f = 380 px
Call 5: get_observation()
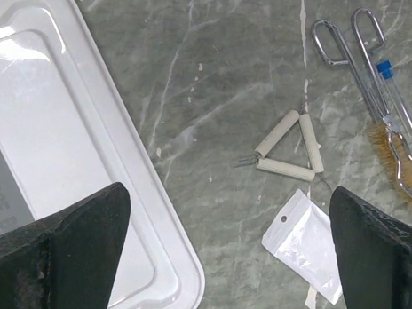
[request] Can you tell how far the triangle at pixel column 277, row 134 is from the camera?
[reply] 333 millimeters
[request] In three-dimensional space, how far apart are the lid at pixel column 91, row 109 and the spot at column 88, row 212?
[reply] 204 millimeters
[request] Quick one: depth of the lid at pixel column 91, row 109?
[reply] 304 millimeters
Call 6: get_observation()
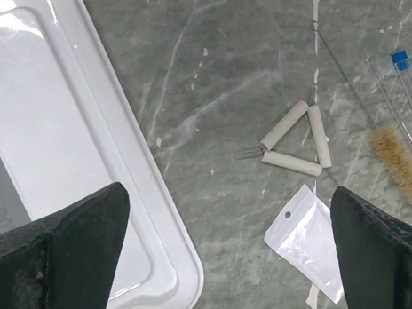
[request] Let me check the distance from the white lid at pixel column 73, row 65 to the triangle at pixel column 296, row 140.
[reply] 187 millimeters
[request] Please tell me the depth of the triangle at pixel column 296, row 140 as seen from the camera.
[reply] 329 millimeters
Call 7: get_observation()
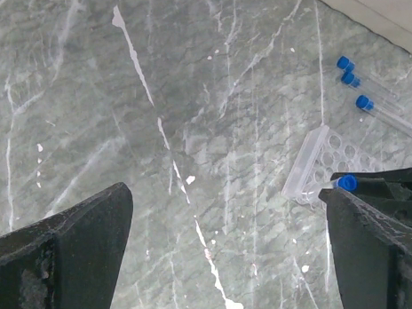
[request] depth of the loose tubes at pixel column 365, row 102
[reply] 403 millimeters
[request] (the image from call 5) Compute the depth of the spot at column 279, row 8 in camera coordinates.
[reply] 355 millimeters
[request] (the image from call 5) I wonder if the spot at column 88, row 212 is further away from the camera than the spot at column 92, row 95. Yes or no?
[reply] no
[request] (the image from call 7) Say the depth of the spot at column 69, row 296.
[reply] 100 millimeters
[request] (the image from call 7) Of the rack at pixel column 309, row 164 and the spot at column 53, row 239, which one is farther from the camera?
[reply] the rack at pixel column 309, row 164
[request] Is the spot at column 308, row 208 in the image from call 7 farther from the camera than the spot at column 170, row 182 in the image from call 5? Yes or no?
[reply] yes
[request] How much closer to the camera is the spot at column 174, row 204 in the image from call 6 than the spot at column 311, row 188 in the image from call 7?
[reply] 81 millimeters
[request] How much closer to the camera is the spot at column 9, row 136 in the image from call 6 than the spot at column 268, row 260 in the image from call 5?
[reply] 62 millimeters
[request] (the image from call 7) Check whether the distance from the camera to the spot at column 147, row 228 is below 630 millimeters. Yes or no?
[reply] yes
